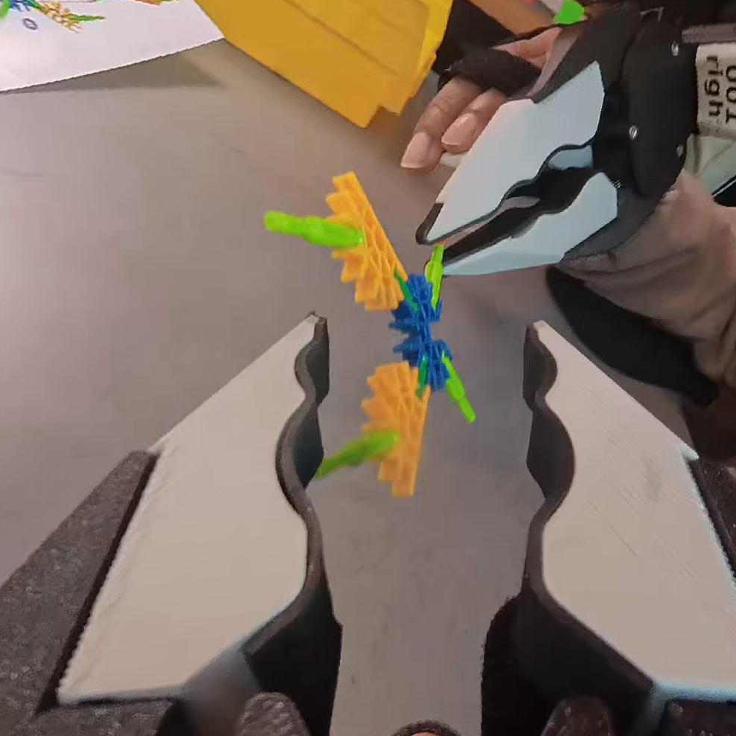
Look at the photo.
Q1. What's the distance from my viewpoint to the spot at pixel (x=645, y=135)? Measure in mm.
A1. 252 mm

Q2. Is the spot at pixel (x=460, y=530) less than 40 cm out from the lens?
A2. yes

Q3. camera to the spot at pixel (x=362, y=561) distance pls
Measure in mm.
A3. 213 mm

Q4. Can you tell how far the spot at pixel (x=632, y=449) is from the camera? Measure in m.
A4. 0.090 m

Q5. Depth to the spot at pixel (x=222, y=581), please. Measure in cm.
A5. 7.5 cm

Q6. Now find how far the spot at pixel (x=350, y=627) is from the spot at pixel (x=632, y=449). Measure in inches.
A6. 5.3 in

